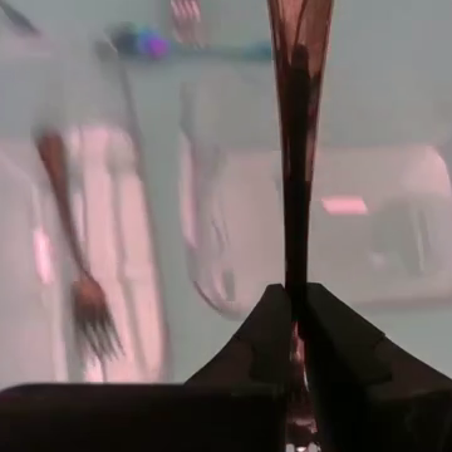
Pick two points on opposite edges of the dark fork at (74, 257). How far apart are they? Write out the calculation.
Real size: about 20.8 cm
Endpoints: (39, 133), (103, 358)
Size in the image = sqrt((103 - 39)^2 + (358 - 133)^2) = 234 px
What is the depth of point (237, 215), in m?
0.37
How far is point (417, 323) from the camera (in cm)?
35.6
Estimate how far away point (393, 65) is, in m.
0.42
